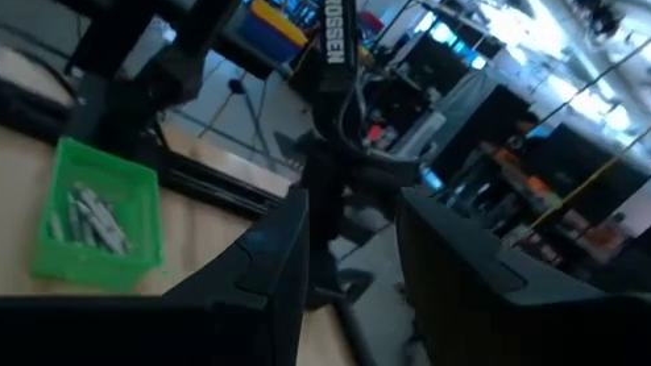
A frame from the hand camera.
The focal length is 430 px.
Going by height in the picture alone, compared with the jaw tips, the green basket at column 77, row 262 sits lower.
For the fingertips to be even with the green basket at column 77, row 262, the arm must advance 222 millimeters.
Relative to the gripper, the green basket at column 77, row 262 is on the left.
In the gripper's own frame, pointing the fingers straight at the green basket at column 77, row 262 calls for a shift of 226 millimeters left and 192 millimeters down.
